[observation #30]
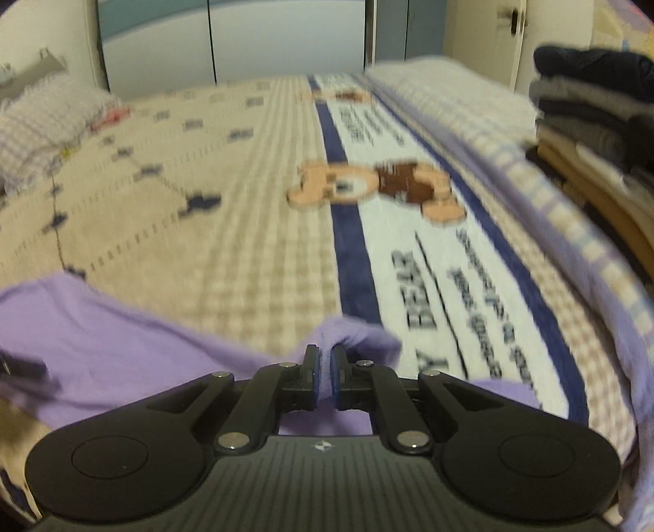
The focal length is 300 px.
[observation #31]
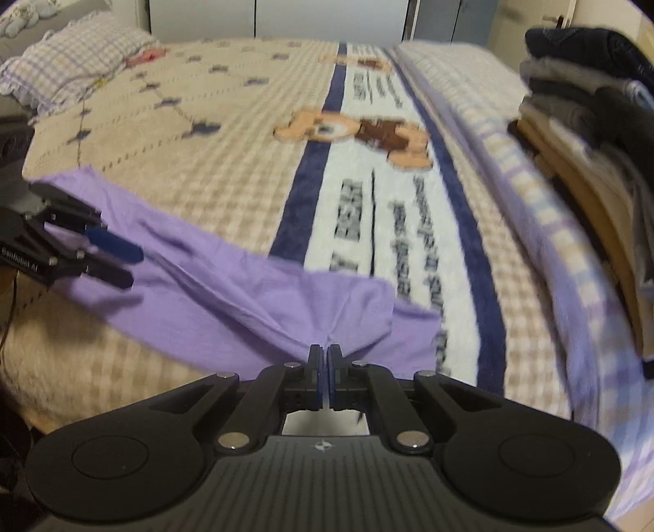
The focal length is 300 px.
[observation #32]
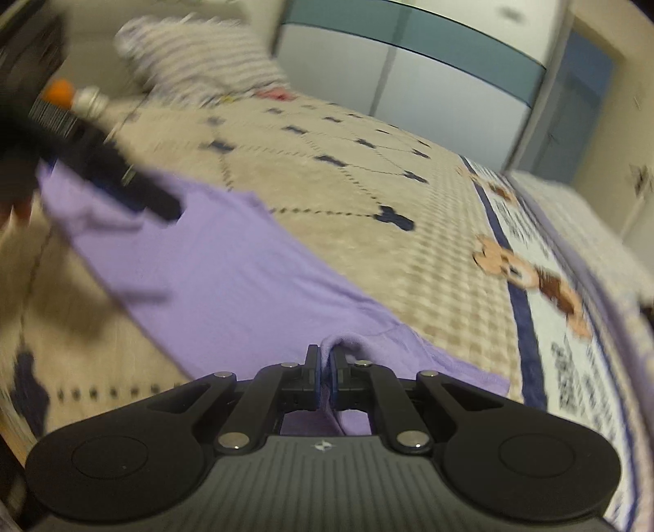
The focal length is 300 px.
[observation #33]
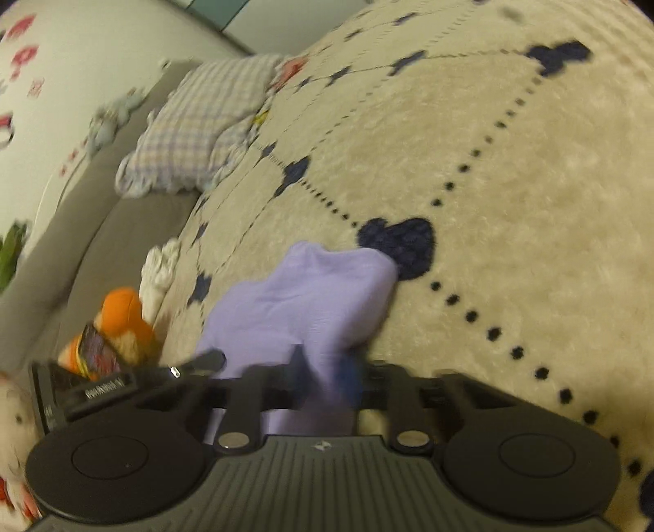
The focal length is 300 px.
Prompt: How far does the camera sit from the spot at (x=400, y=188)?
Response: Approximately 20.0cm.

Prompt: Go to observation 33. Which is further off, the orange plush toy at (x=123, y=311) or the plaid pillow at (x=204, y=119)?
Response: I'd go with the plaid pillow.

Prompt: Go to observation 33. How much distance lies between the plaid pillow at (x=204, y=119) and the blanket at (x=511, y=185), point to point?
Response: ~84.5cm

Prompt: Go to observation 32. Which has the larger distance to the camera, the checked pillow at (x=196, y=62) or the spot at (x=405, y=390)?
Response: The checked pillow at (x=196, y=62) is further away.

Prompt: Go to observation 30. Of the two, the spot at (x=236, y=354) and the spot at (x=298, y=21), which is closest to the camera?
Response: That would be the spot at (x=236, y=354).

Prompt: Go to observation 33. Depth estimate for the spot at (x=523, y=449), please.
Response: 4.6cm or so.

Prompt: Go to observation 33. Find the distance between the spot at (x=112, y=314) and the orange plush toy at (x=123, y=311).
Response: roughly 2.0cm

